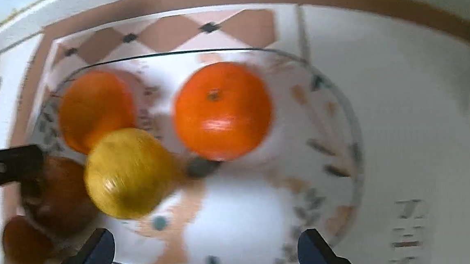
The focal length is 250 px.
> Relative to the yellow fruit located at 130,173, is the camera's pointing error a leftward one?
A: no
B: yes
A
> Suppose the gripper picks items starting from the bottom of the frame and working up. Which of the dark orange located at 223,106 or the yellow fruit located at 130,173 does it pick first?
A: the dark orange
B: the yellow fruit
B
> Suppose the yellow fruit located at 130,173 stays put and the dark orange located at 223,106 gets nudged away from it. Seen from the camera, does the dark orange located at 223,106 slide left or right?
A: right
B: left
A
